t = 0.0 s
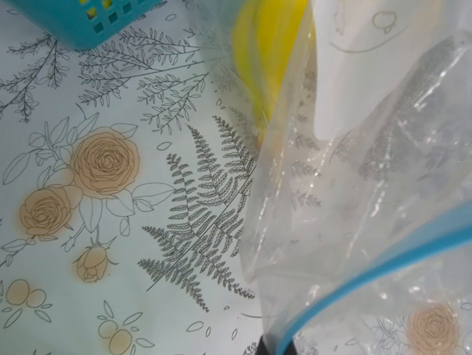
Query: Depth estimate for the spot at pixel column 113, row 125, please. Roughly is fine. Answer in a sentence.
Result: It's 190 mm away.
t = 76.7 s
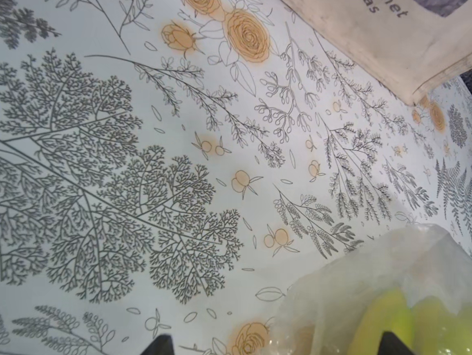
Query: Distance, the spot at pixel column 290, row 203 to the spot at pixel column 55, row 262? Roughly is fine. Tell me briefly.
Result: approx 139 mm
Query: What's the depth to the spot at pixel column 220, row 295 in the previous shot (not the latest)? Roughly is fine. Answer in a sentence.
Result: It's about 169 mm away.
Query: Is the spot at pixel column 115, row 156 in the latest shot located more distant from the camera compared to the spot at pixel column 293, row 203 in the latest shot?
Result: Nope.
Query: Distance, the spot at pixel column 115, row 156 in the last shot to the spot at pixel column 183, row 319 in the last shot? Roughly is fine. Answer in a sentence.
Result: That's roughly 88 mm.
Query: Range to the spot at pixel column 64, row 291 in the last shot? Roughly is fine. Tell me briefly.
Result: 132 mm, roughly.
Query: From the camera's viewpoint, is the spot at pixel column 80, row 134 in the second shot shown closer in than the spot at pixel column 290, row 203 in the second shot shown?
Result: Yep.
